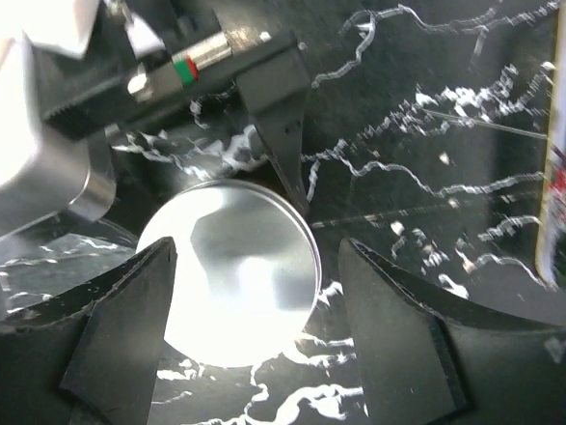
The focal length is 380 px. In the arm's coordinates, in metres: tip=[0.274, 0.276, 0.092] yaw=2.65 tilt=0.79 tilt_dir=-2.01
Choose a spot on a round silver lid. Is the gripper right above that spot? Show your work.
Round silver lid: pixel (248, 282)
Going straight down, the gripper lands at: (258, 240)
Gap right in the image ≈ -0.005 m
Gap up in the image ≈ -0.018 m
Image right, in the arm's axes = (cos(yaw), sin(yaw)) = (cos(2.65), sin(2.65)) = (-0.882, 0.472)
Image up, in the arm's axes = (-sin(yaw), cos(yaw)) = (-0.472, -0.882)
Move = gap right × image right + gap up × image up = -0.005 × (-0.882, 0.472) + (-0.018) × (-0.472, -0.882) = (0.013, 0.014) m
Target = tip + move = (0.274, 0.276) + (0.013, 0.014) = (0.287, 0.290) m
Length of the move = √(0.013² + 0.014²) = 0.019 m
Lined up (within 0.02 m)? 0.019 < 0.02, so yes
